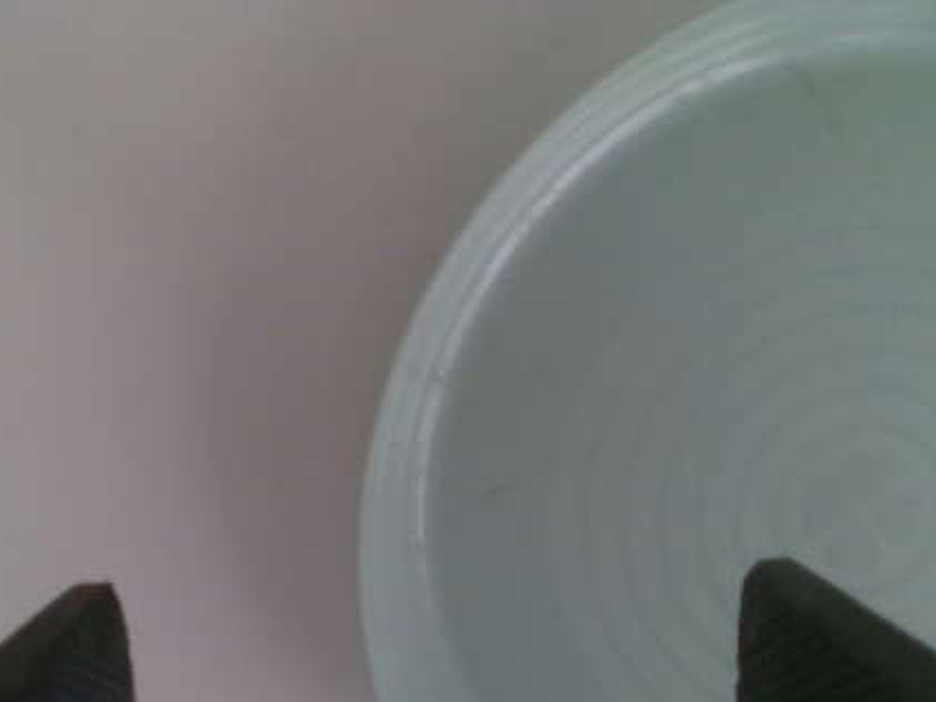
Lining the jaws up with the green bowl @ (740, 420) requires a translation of six centimetres to the right and zero centimetres up.
